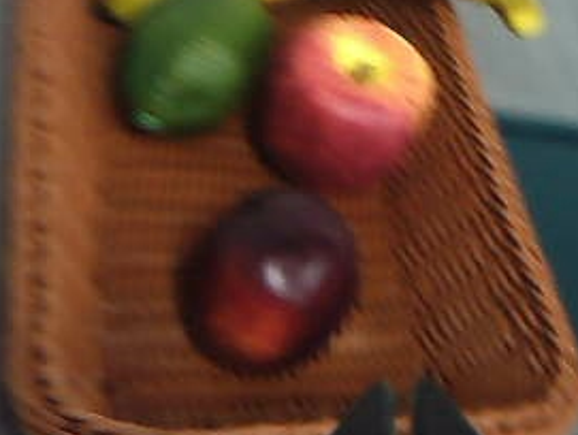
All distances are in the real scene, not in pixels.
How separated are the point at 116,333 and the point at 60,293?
0.054 m

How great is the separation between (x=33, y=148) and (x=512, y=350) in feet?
0.617

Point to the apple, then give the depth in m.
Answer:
(348,99), 0.380 m

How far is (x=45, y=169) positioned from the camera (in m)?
0.331

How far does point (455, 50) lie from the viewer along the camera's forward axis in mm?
441

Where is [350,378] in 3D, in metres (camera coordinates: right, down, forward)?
(0.024, 0.063, 0.382)

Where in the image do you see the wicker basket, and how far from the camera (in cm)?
(58, 201), 33.0 cm

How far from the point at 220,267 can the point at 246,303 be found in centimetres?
1.6

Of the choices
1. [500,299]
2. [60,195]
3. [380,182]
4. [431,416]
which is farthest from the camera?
[380,182]

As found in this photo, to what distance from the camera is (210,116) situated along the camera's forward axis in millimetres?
401

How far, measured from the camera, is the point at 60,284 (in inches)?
12.30

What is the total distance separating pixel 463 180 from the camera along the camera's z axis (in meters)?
0.411

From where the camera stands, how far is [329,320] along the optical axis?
338 mm

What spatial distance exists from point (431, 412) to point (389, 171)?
300mm

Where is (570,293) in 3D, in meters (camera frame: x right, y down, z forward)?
(0.134, 0.037, 0.453)

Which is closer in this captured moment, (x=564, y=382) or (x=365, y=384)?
(x=564, y=382)

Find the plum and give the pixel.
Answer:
(271, 276)

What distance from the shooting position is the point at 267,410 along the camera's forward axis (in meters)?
0.363

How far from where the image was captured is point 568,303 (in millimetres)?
449

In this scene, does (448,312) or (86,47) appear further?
(86,47)
